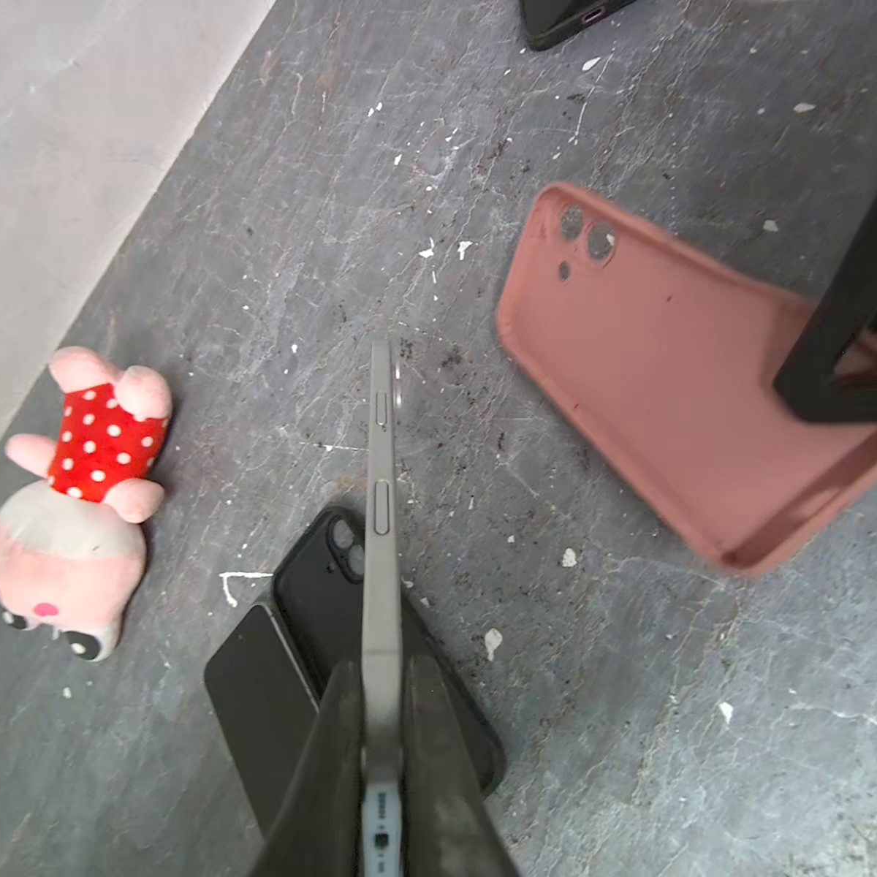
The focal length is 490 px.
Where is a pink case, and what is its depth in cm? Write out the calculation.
Location: (652, 342)
Endpoints: (536, 202), (835, 515)
Apparent span = √((835 − 536)² + (515 − 202)²) = 433 px
Actual span ≈ 14.8 cm
Depth = focal length × actual span ÷ apparent span = 490 × 14.8 ÷ 433 = 16.7 cm
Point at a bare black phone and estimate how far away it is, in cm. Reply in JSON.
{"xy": [257, 680], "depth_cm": 29.3}
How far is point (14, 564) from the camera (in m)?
0.333
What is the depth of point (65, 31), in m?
0.425
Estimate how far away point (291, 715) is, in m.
0.276
